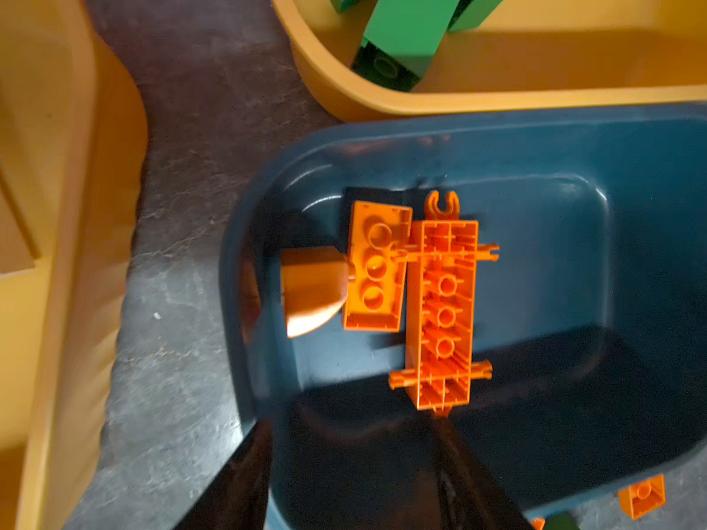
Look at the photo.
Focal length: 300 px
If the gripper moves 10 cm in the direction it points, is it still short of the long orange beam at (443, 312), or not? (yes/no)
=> No.
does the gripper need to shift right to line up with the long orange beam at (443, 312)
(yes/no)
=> Yes.
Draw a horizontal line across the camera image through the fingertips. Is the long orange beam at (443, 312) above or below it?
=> In the camera image, the long orange beam at (443, 312) is above the fingertips.
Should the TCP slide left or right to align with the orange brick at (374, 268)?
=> Right, as far as I can tell.
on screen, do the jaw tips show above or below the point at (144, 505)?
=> The jaw tips appear above the point at (144, 505) in the picture.
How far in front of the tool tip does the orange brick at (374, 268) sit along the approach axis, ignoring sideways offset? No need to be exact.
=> Roughly 8 cm ahead of the tips.
